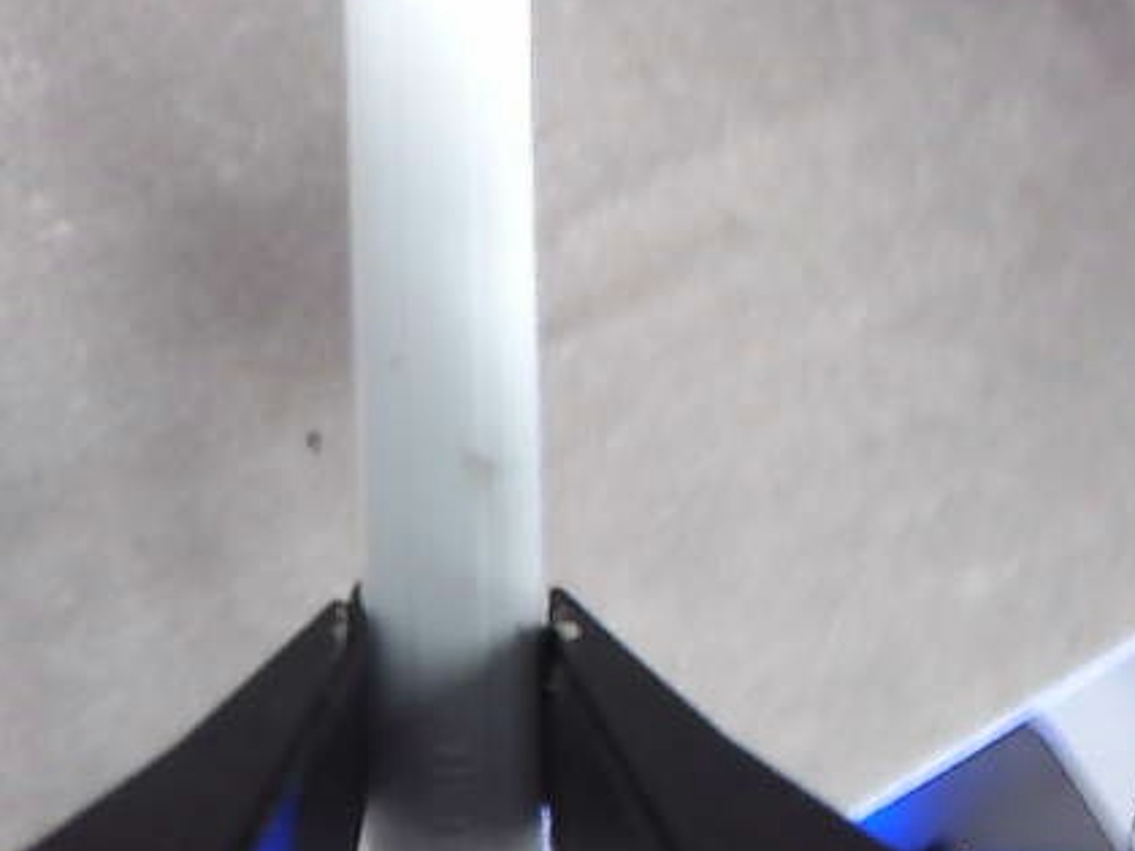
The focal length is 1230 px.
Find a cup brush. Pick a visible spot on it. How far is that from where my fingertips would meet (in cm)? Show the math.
Where the fingertips would meet: pixel (453, 632), depth ≈ 13.3 cm
Cup brush: pixel (437, 223), depth ≈ 11.2 cm
Forward = object depth - fingertip depth = 11.2 - 13.3 = -2.1 cm
Right of the fingertips ≈ -0.1 cm
Down from the fingertips ≈ -4.2 cm
Total distance = √(forward² + right² + down²) = √((-2.1)² + (-0.1)² + (-4.2)²) = 4.7 cm
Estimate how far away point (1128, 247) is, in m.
0.360
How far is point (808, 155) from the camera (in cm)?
36.4
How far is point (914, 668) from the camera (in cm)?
32.5
